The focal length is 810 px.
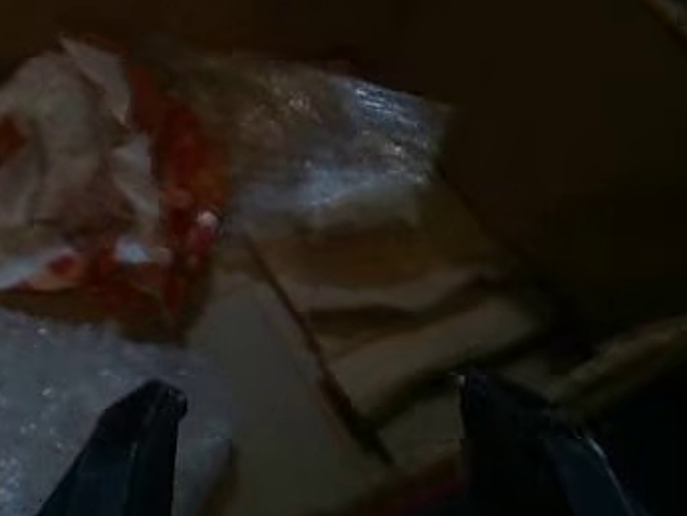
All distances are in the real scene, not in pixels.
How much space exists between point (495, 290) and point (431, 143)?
78mm

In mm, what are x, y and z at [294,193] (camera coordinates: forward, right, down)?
(377, -23, -30)

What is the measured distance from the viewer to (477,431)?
0.103 metres

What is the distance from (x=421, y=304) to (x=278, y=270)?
6.9cm

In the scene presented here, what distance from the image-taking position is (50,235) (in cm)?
33.5

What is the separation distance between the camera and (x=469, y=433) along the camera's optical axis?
0.351ft

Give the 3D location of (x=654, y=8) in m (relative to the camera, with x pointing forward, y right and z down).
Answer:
(0.336, 0.121, -0.098)

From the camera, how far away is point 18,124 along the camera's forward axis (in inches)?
13.71

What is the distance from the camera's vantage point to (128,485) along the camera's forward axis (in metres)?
0.078

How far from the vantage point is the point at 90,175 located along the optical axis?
345 mm

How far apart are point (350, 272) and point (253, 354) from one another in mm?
66

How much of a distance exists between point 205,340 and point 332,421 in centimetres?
6.5

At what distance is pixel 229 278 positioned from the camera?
0.366m

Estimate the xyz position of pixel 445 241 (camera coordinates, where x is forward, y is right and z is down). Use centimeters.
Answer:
(41.3, 5.0, -0.8)

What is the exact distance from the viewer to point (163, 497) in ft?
0.295

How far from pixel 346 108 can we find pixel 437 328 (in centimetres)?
11.2

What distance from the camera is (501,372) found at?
0.378m

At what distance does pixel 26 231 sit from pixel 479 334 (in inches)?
8.28
